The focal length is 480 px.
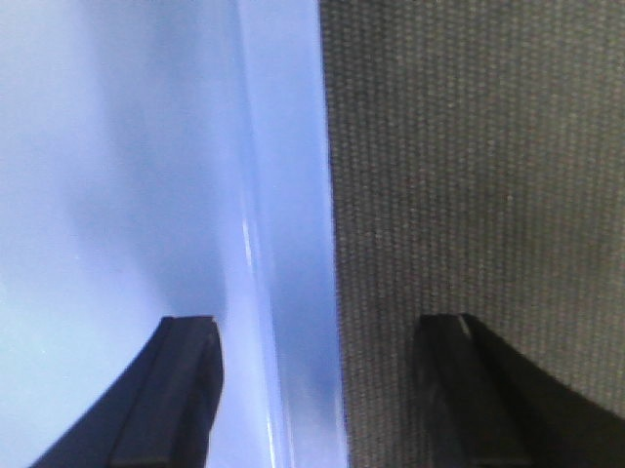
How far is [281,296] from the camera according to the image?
0.371ft

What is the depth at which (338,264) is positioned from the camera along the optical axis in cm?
13.2

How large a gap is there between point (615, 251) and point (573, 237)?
0.01 m

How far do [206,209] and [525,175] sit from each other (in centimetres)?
8.1

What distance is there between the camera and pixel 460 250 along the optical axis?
0.13m

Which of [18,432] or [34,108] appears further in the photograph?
[18,432]

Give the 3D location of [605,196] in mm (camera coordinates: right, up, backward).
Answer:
(74, 6, -123)

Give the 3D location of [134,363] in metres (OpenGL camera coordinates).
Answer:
(-0.033, -0.027, -0.092)

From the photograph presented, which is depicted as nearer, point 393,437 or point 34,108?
point 34,108

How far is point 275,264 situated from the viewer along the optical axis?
11.2 cm

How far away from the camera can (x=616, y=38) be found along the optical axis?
0.11 m

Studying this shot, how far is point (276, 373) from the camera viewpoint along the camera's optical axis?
0.13 meters

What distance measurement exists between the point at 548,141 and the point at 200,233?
0.294ft

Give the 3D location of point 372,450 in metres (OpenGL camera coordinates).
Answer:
(0.019, -0.072, -0.150)

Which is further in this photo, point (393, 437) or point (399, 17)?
point (393, 437)

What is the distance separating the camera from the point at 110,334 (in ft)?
0.45

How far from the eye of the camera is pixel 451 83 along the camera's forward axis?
0.384 feet

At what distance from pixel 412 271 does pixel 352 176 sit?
0.103 feet

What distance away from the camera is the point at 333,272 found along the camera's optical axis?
0.11 m

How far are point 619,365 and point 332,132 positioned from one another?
0.10m

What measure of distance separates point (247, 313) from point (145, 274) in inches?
1.16
